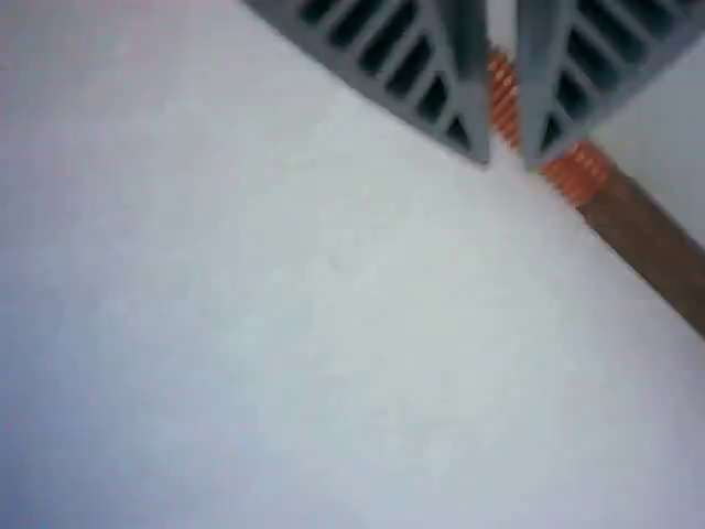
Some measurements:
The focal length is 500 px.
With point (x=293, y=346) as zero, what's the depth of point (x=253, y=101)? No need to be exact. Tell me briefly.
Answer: The depth of point (x=253, y=101) exceeds that of point (x=293, y=346) by 3 centimetres.
